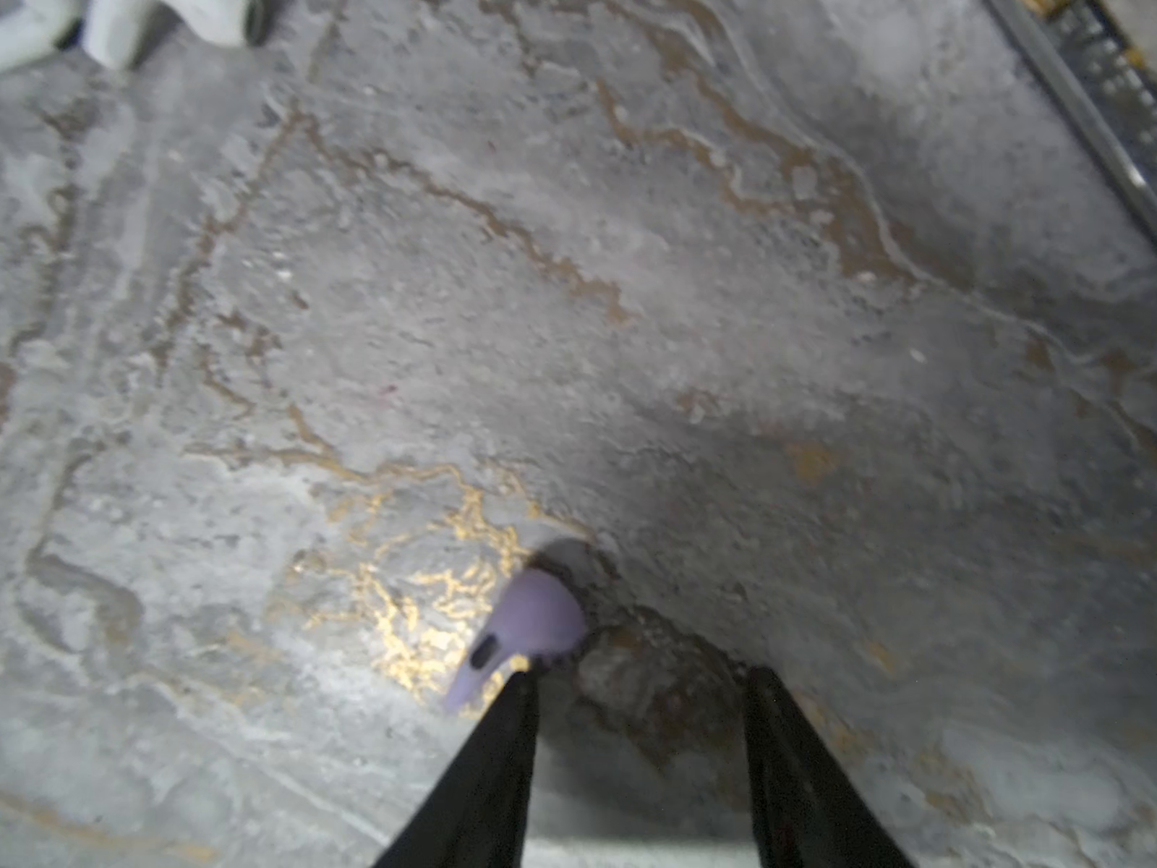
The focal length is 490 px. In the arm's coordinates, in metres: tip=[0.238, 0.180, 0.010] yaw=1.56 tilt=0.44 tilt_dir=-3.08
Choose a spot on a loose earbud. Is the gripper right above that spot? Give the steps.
Loose earbud: pixel (533, 616)
Spot straight below the gripper: (635, 687)
Offset right in the picture ≈ -0.020 m
Offset up in the picture ≈ 0.015 m
Picture right, in the arm's axes = (cos(yaw), sin(yaw)) = (cos(1.56), sin(1.56)) = (0.011, 1.000)
Picture up, in the arm's axes = (-sin(yaw), cos(yaw)) = (-1.000, 0.011)
Move = offset right × picture right + offset up × picture up = -0.020 × (0.011, 1.000) + 0.015 × (-1.000, 0.011) = (-0.015, -0.020) m
Goal = tip + move = (0.238, 0.180) + (-0.015, -0.020) = (0.223, 0.160) m
Distance to move = √((-0.015)² + (-0.020)²) = 0.025 m
Lined up (within 0.02 m)? 0.025 ≥ 0.02, so no
